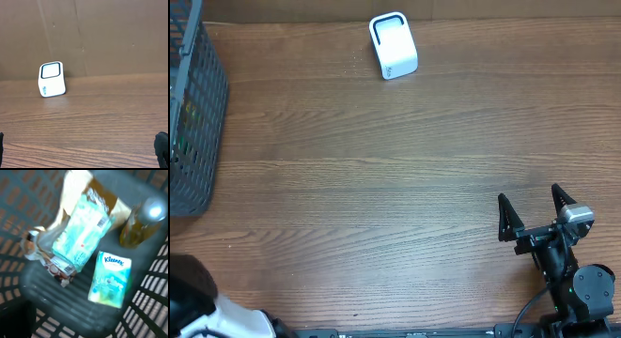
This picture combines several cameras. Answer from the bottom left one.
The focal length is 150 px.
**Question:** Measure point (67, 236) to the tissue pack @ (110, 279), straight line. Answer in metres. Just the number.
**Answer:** 0.12

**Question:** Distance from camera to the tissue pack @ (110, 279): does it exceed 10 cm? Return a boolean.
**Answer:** True

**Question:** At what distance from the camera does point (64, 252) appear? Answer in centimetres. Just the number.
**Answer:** 29

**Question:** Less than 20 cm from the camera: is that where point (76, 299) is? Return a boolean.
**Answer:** False

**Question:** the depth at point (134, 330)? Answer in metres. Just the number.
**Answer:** 0.23

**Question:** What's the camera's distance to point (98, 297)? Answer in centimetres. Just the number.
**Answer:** 22

